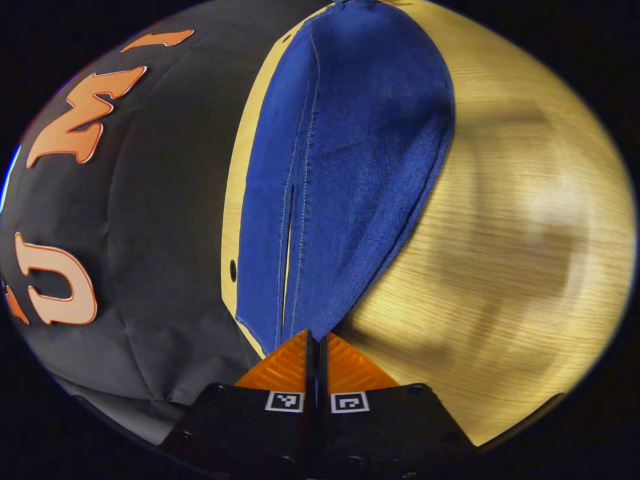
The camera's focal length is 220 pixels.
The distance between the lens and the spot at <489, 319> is 9 cm.
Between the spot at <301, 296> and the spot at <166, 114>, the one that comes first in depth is the spot at <301, 296>.
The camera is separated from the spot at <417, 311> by 13 cm.
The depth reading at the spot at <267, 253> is 31 cm.
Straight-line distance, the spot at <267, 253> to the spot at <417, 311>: 23 cm.
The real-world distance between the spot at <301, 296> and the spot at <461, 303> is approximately 17 cm.
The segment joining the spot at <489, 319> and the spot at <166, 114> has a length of 70 cm.
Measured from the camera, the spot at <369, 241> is 15 cm away.
